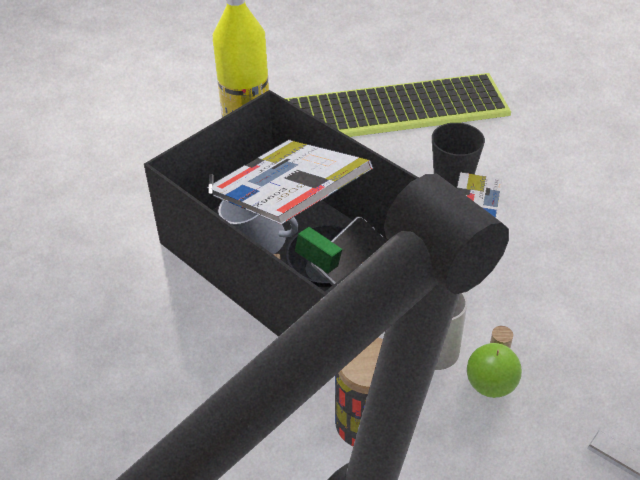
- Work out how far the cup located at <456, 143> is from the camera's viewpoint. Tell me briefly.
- 5ft.
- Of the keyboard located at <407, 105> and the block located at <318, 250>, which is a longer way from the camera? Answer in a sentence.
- The farther one is the keyboard.
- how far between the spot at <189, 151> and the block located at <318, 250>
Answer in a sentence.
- It's about 1ft.
